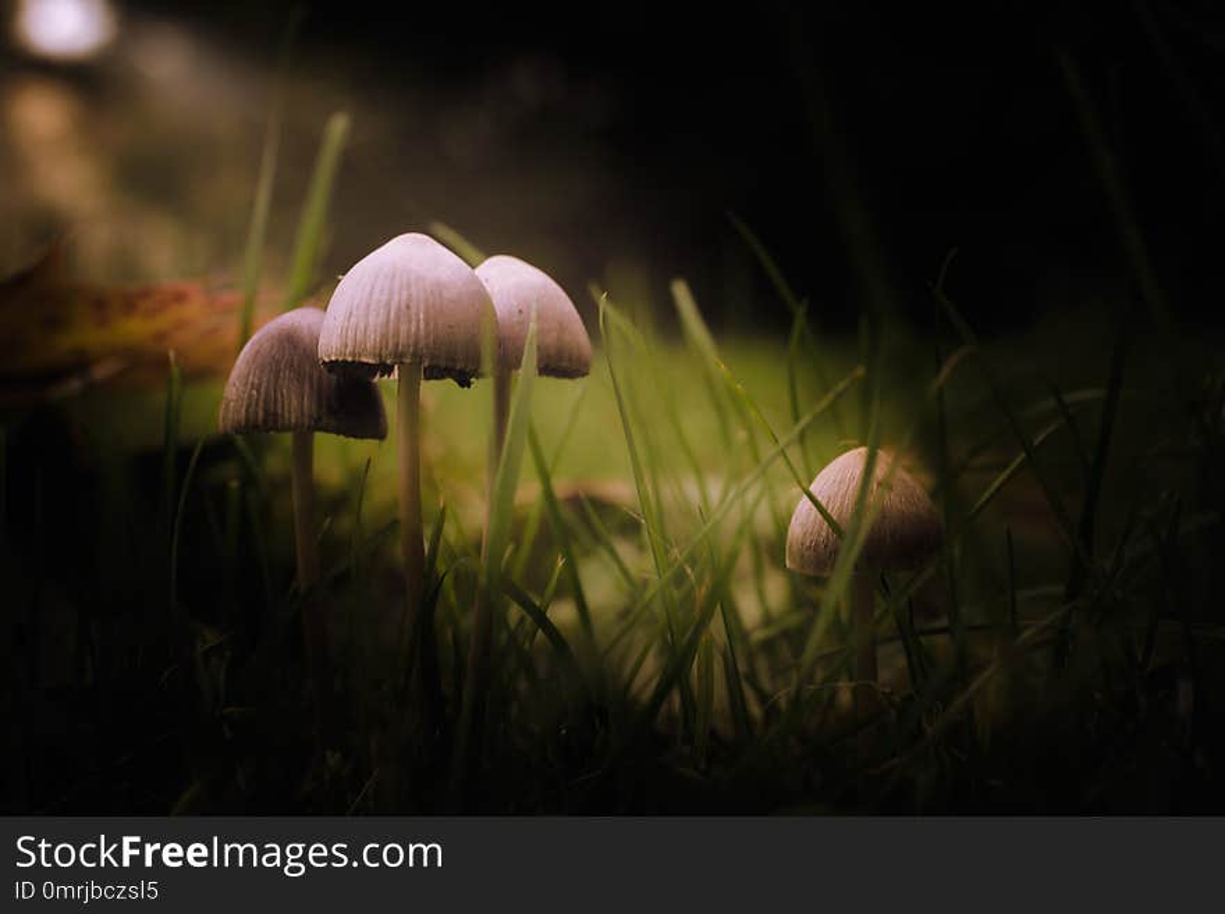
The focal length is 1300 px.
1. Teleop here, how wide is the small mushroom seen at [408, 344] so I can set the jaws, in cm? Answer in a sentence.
Width-wise, the small mushroom seen at [408, 344] comes in at 2.0 cm.
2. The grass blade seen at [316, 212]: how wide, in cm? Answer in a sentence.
Width-wise, the grass blade seen at [316, 212] comes in at 0.4 cm.
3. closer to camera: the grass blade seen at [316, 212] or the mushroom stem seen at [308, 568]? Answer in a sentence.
Of the two, the grass blade seen at [316, 212] and the mushroom stem seen at [308, 568], the one nearest the camera is the mushroom stem.
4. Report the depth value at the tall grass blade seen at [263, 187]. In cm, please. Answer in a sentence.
The depth of the tall grass blade seen at [263, 187] is 20.8 cm.
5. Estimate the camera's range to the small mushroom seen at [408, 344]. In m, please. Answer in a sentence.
The small mushroom seen at [408, 344] has a depth from the camera of 0.163 m.
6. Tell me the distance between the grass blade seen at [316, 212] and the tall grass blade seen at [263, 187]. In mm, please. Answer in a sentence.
The distance from the grass blade seen at [316, 212] to the tall grass blade seen at [263, 187] is 10 mm.
